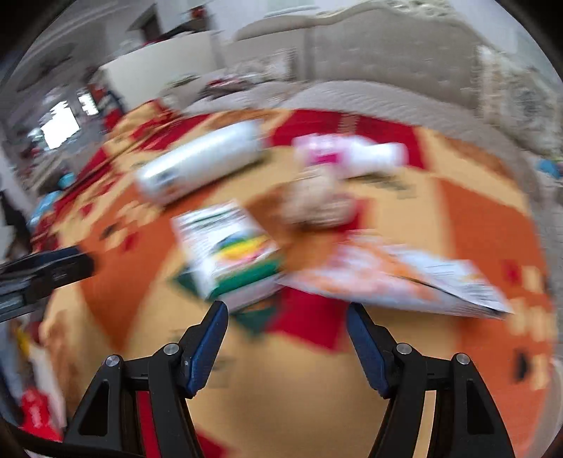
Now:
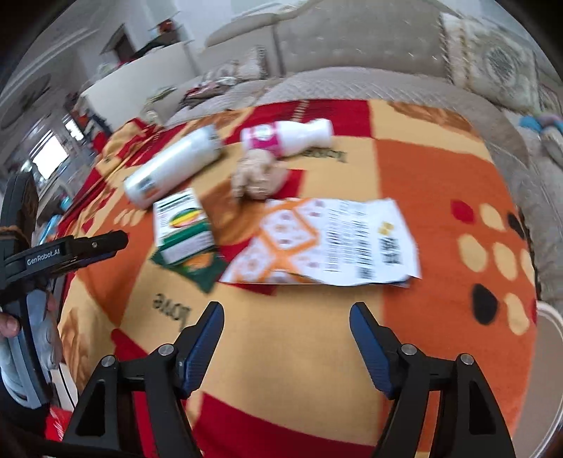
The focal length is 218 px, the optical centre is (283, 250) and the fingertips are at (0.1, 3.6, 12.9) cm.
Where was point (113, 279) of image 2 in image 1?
[117, 288]
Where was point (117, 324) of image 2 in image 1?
[118, 348]
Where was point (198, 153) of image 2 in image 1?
[232, 152]
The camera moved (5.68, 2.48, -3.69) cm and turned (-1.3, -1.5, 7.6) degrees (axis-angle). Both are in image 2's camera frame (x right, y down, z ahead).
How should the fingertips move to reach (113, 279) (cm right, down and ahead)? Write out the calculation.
Match in image 1: (117, 288)
Lens distortion: too large to triangulate
Depth ≈ 23.2 cm
Right of the camera ≈ -23.5 cm
Down from the camera ≈ 4.1 cm
Offset = (right, down, depth) − fingertips = (-23.5, 4.1, 23.2) − (0.1, 3.6, 12.9) = (-23.6, 0.5, 10.3) cm
If I closed now, would that point be between the fingertips? no
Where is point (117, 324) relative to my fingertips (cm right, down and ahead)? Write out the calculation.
Match in image 1: (118, 348)
Lens distortion: too large to triangulate
Depth ≈ 18.8 cm
Right of the camera ≈ -19.4 cm
Down from the camera ≈ 8.7 cm
Offset = (right, down, depth) − fingertips = (-19.4, 8.7, 18.8) − (0.1, 3.6, 12.9) = (-19.5, 5.1, 5.9) cm
If I closed now, would that point be between the fingertips? no
